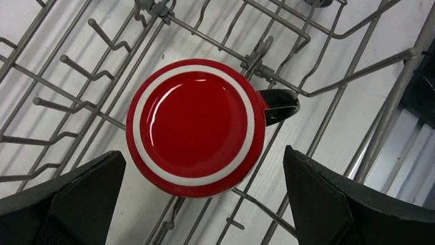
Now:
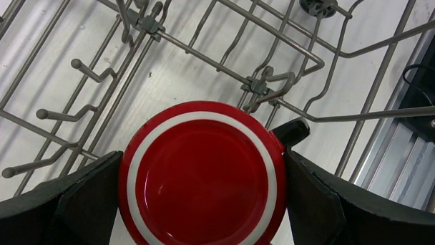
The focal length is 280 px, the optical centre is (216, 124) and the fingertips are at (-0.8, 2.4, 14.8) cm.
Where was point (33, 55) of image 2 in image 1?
[66, 35]
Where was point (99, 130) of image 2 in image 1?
[115, 97]
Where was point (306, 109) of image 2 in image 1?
[301, 86]
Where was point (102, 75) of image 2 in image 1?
[117, 45]
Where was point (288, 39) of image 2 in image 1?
[281, 18]
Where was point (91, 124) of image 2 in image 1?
[108, 91]
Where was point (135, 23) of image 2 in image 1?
[149, 8]
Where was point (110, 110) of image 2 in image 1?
[125, 82]
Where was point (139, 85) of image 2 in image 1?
[153, 66]
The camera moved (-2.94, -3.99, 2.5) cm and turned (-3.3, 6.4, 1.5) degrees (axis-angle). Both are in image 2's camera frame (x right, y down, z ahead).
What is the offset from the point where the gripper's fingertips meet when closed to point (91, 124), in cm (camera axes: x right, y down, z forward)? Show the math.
In image 1: (108, 91)
Lens distortion: small
Corrected for the turn = (108, 91) rotated by (3.3, -6.4, -1.5) degrees = (68, 76)
Parallax in y = 76 - 124 = -48 px
Pixels from centre = 76 - 124 = -48 px
Depth = (focal length * move down - pixels from centre * move ahead) / parallax = (280 * (-3.99) - (-48) * 2.5) / (-48) = (-1117.2 - (-120)) / (-48) = -997.2 / (-48) = 20.8 cm
Right of the camera = (x - centre x) * depth / focal length = (91 - 216) * 20.8 / 280 = -9.3 cm
Down from the camera = (y - centre y) * depth / focal length = (124 - 124) * 20.8 / 280 = 0.0 cm
From the fingertips = (right, down, depth) - fingertips = (-9.3, 0.0, 20.8) - (-0.8, 2.4, 14.8) = (-8.5, -2.4, 6.0) cm
Would the fingertips close on that exact spot? no
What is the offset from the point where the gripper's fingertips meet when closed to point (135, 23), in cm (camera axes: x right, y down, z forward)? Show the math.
In image 1: (149, 8)
Lens distortion: small
Corrected for the turn = (149, 8) rotated by (3.3, -6.4, -1.5) degrees = (109, -14)
Parallax in y = -14 - 23 = -37 px
Pixels from centre = -14 - 124 = -138 px
Depth = (focal length * move down - pixels from centre * move ahead) / parallax = (280 * (-3.99) - (-138) * 2.5) / (-37) = (-1117.2 - (-345)) / (-37) = -772.2 / (-37) = 20.9 cm
Right of the camera = (x - centre x) * depth / focal length = (135 - 216) * 20.9 / 280 = -6.0 cm
Down from the camera = (y - centre y) * depth / focal length = (23 - 124) * 20.9 / 280 = -7.5 cm
From the fingertips = (right, down, depth) - fingertips = (-6.0, -7.5, 20.9) - (-0.8, 2.4, 14.8) = (-5.2, -9.9, 6.1) cm
Would the fingertips close on that exact spot? no
